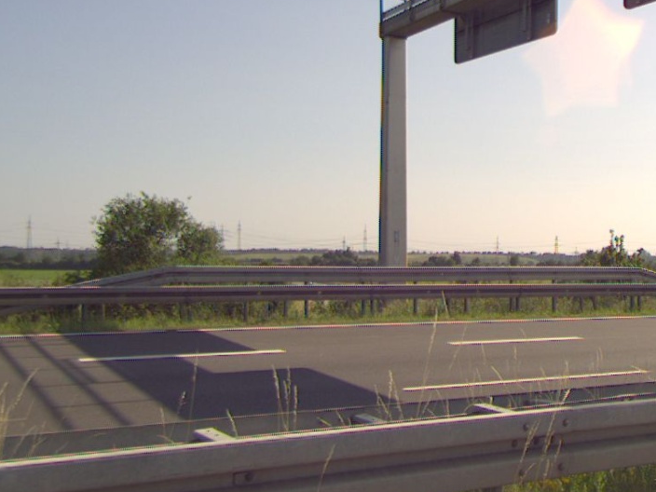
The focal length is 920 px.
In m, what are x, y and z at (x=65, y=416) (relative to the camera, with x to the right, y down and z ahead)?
(-2.39, 1.51, 8.87)

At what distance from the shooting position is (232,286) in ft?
61.1

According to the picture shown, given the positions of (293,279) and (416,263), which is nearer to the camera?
(293,279)

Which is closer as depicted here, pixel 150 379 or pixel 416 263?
pixel 150 379

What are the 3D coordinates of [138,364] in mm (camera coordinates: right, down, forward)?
(-2389, 1474, 12222)

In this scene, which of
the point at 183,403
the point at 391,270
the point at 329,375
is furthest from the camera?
the point at 391,270

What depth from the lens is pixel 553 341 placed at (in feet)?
49.3

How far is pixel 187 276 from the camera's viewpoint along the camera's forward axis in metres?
18.5

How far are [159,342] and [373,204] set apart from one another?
798 centimetres

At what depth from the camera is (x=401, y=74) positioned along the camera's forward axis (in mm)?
21717

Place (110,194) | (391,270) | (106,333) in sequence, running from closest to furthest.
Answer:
(106,333) → (391,270) → (110,194)

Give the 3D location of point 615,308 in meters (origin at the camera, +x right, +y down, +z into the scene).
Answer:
(7.20, 1.51, 22.26)

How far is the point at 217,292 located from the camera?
60.4 ft

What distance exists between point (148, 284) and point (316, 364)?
638cm

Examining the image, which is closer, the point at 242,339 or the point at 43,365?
the point at 43,365

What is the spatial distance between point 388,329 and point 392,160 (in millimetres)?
5891

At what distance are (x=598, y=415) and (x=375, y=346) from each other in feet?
33.8

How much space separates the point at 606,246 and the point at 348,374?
23.0 metres

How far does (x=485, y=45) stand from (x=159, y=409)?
12.2 m

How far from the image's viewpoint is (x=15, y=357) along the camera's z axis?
12926 millimetres

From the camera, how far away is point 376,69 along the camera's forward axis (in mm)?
21774

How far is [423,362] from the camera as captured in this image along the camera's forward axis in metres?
12.8

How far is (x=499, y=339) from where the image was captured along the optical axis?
15.4 meters
